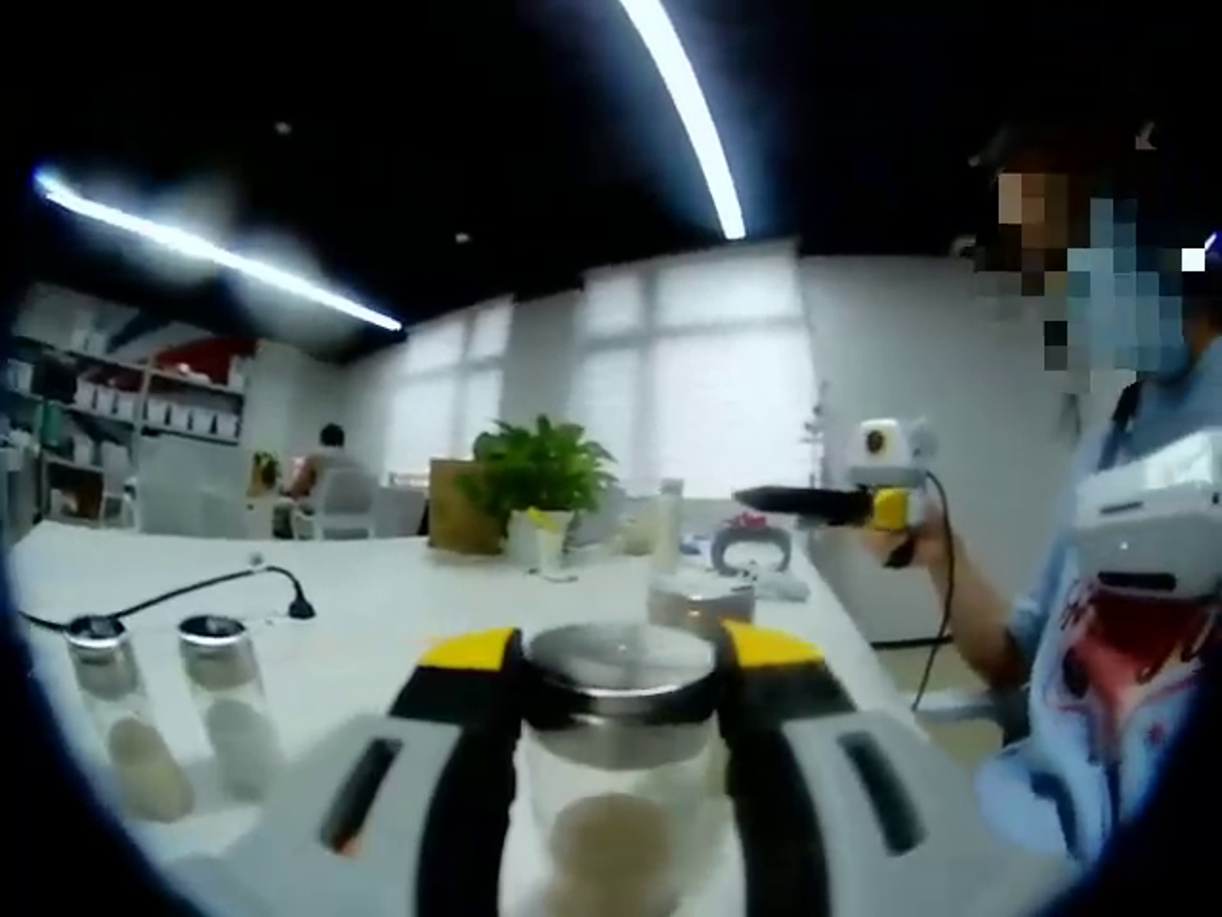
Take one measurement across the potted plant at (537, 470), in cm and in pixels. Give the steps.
Real size ≈ 33.0 cm
Edges: (489, 515), (583, 429)
Apparent size = √((583 − 489)² + (515 − 429)²) = 127 px
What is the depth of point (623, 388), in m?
2.79
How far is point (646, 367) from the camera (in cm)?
273.9
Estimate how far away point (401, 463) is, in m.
3.67
